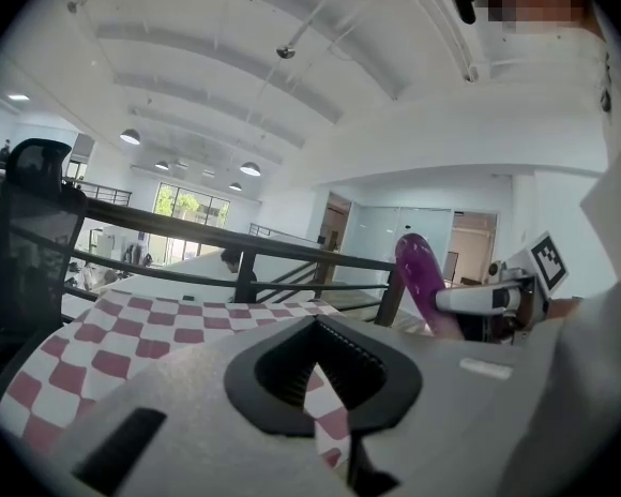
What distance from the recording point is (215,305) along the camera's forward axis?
57.3cm

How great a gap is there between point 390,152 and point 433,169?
699 millimetres

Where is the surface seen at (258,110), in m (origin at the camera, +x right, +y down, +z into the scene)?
(-1.268, -3.323, 3.060)

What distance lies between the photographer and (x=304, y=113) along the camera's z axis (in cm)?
298.0

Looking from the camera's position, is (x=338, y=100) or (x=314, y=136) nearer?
(x=338, y=100)

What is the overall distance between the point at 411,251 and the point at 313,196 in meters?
3.914

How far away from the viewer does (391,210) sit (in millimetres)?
3955

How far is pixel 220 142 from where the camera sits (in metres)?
4.063

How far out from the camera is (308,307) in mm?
807

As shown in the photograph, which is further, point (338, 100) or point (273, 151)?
point (273, 151)

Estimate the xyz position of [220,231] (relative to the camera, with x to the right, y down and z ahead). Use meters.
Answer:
(-0.384, -0.068, 0.631)

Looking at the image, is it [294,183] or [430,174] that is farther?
[294,183]

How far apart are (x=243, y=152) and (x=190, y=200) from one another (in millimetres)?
2629

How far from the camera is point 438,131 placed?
1418 mm

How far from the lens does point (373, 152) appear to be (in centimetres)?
226.2

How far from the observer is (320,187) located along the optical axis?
12.265ft

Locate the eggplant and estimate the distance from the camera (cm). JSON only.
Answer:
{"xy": [422, 275], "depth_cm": 15.2}

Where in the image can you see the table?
[140, 327]

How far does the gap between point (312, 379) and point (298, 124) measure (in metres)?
4.659
